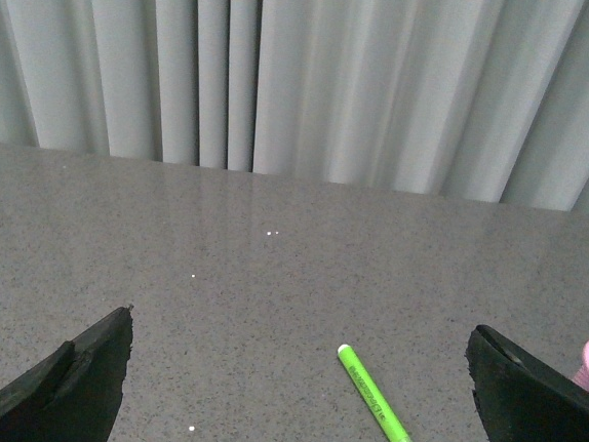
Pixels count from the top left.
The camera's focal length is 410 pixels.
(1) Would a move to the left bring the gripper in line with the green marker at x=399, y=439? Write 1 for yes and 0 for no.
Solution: 0
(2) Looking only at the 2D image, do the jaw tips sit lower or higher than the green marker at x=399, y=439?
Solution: Higher.
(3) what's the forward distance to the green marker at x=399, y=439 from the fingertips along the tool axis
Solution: 115 mm.
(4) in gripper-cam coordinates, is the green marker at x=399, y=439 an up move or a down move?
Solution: Down.
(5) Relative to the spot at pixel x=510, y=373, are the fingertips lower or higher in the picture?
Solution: Higher.
